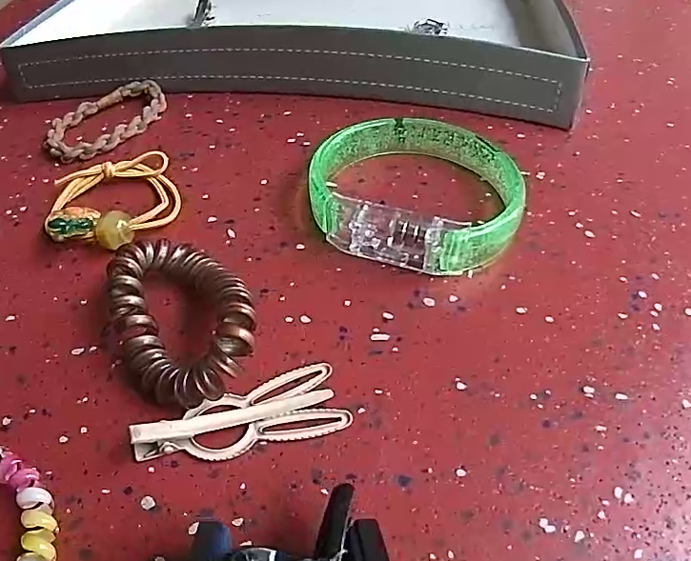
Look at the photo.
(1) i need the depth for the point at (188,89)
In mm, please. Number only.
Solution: 269
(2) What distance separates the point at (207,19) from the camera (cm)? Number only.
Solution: 32.2
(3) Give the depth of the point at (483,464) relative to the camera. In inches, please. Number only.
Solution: 5.5
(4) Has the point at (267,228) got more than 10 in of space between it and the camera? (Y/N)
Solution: N
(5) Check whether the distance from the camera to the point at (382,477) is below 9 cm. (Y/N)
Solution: N
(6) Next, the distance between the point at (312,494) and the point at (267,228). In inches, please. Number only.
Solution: 3.8
